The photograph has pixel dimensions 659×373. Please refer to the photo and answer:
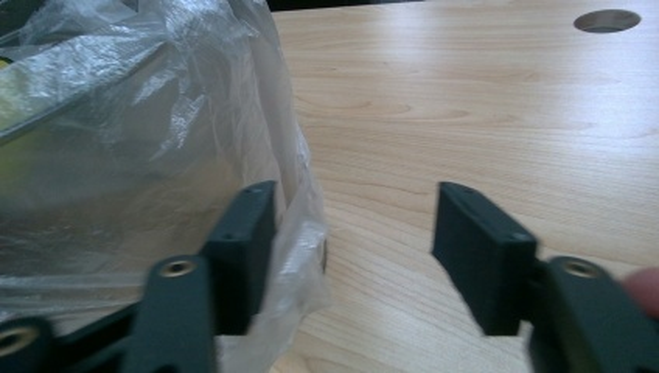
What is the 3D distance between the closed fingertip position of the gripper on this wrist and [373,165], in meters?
0.16

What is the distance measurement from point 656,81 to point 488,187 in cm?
15.9

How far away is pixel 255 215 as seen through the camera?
0.264ft

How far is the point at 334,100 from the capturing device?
1.145 ft

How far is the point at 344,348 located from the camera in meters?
0.18

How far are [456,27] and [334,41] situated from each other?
0.15 metres

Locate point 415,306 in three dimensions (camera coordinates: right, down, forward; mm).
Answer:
(47, 65, 182)

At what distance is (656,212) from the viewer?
7.18 inches

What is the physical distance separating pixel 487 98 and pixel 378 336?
21.8 centimetres

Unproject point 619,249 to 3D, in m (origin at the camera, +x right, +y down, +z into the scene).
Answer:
(0.152, 0.033, 0.175)

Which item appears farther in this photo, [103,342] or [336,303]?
[336,303]

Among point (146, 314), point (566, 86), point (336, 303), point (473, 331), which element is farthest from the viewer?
point (566, 86)

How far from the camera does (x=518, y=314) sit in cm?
7.3

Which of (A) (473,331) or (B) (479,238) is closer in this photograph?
(B) (479,238)

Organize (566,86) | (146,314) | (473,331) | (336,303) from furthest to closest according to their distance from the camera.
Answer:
(566,86), (336,303), (473,331), (146,314)

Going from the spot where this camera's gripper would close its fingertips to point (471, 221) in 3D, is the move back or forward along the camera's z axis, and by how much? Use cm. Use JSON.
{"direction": "back", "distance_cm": 3.2}

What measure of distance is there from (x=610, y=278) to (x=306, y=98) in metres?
0.33

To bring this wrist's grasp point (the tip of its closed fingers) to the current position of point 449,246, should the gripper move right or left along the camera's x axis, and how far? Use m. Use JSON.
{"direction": "right", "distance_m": 0.024}

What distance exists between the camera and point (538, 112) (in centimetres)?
25.9

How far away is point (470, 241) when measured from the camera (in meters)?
0.08

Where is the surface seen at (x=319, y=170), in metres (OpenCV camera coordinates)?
(-0.008, -0.013, 0.280)

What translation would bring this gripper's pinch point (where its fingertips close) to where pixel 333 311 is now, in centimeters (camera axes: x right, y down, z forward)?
(-0.6, 6.5, 8.0)

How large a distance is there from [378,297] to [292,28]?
18.51 inches

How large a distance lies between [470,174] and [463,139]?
3.9 cm

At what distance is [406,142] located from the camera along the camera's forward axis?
0.905 feet

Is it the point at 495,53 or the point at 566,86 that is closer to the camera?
the point at 566,86

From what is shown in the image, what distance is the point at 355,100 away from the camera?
339mm
